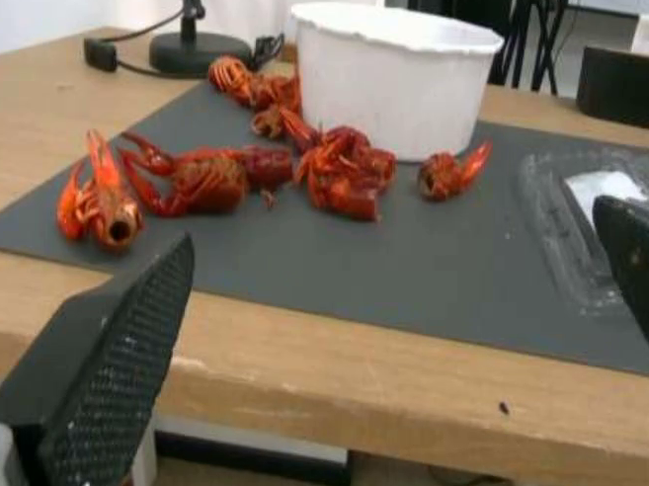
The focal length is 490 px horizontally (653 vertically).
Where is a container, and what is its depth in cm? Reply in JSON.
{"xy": [395, 73], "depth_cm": 42.6}
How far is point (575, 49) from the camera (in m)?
2.58
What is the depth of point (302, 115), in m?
0.51
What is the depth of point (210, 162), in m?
0.34
